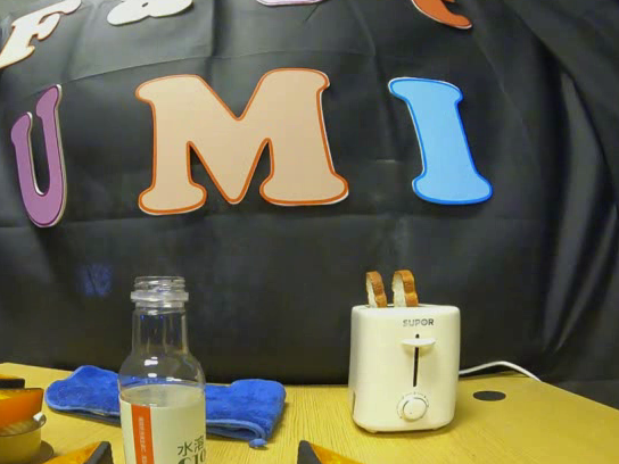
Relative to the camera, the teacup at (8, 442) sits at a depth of 17.7 cm.
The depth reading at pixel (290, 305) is 61.0 cm.
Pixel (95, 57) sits 67.6 cm from the camera.
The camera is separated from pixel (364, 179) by 64.1 cm.
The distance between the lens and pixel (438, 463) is 28.9 cm.
